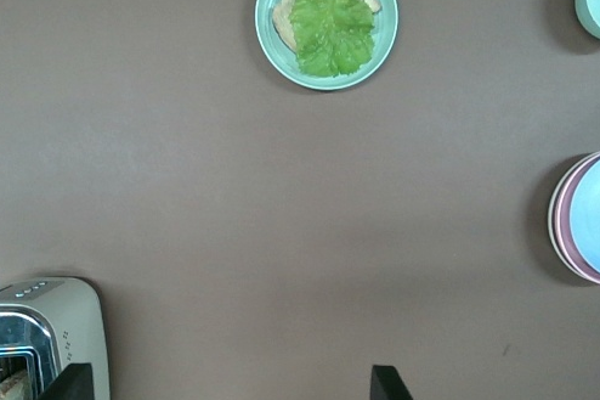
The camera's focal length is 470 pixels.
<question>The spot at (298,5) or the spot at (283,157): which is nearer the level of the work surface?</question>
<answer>The spot at (283,157) is lower.</answer>
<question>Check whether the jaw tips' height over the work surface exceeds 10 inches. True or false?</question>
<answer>True.</answer>
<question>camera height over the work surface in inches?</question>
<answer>It's 27.2 inches up.</answer>
